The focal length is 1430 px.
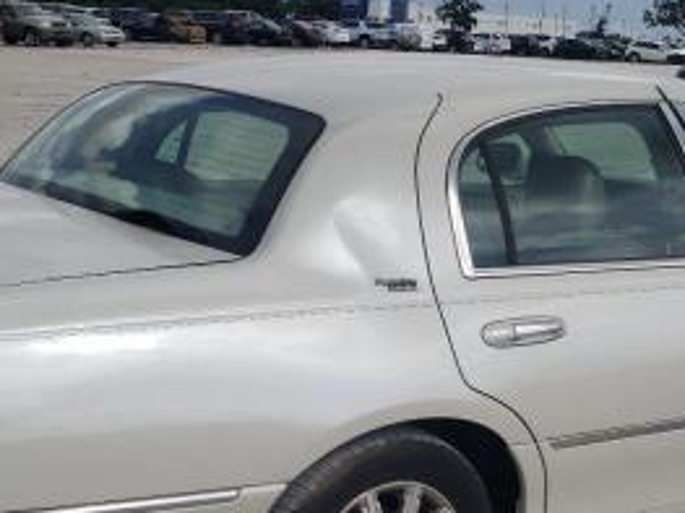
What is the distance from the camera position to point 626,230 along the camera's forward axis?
3943mm

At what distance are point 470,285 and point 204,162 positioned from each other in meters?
0.79

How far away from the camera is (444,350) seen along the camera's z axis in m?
3.38

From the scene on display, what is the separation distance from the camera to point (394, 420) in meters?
3.27

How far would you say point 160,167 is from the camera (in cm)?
386

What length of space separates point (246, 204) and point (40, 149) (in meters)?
1.19

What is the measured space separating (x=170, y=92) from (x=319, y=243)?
112 cm

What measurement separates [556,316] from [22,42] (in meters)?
49.2

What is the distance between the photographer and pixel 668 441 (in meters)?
3.84

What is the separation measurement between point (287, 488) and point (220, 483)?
18cm

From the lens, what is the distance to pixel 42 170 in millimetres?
4254

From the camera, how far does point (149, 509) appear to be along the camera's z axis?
9.77 feet

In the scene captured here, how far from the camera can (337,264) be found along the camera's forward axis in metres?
3.33

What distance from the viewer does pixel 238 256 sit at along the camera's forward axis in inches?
129

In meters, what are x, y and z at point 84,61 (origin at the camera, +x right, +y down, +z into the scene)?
(-7.04, -5.30, 39.68)

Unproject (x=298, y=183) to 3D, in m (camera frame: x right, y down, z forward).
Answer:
(-0.11, -0.17, 3.42)

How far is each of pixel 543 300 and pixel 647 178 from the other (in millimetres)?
676

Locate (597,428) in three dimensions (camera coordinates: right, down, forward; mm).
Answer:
(660, 445, 3672)
